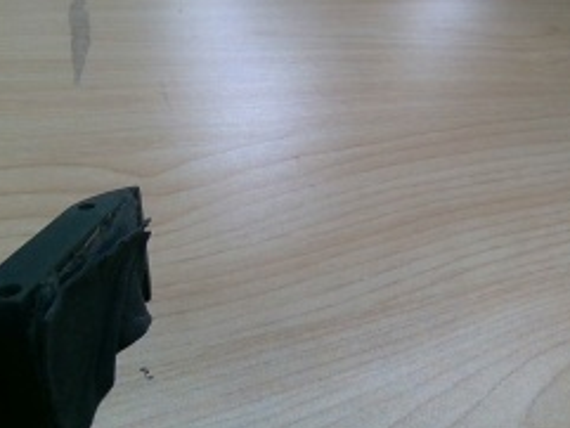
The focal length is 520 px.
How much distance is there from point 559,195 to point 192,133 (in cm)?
15.3

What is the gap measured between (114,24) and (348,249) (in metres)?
0.183

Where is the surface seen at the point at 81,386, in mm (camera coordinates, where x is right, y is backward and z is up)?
(-29, -75, -25)

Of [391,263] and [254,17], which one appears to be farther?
[254,17]

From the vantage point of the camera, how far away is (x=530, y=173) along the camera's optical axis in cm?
21.6

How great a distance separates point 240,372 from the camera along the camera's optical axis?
0.450 feet

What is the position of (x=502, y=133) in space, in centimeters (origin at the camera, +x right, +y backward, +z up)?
(10.3, -23.6, 3.8)

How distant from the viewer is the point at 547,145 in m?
0.233

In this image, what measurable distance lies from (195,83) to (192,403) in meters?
0.152

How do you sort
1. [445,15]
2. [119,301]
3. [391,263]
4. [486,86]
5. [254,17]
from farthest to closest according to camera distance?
[445,15]
[254,17]
[486,86]
[391,263]
[119,301]

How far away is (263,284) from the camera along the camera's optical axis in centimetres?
15.9

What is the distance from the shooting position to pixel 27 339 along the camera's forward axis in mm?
64

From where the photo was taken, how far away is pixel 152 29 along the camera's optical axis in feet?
0.884

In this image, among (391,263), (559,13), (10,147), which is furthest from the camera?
(559,13)

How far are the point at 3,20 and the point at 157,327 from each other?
20.0 cm

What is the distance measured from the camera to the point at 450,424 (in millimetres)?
132

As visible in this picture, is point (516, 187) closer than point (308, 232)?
No

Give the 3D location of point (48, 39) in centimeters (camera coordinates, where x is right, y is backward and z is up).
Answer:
(-11.3, -25.0, 8.4)

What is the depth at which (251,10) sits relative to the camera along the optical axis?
30.0 cm

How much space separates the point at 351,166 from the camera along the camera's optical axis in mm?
205

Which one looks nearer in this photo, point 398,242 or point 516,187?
point 398,242

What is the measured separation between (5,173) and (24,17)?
0.123 m

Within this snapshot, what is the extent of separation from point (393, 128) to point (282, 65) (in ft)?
0.227
